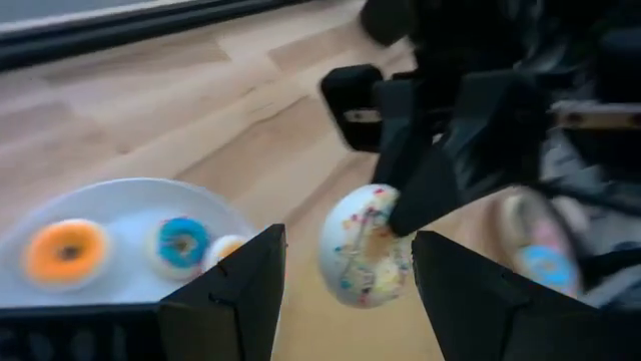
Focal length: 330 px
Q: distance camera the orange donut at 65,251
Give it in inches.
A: 8.4
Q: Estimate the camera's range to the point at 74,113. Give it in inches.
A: 10.5
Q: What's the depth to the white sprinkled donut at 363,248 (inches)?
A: 4.7
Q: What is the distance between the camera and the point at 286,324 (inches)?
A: 11.6
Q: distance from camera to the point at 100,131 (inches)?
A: 10.7
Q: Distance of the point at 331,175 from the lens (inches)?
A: 15.5
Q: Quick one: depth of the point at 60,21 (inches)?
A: 10.7
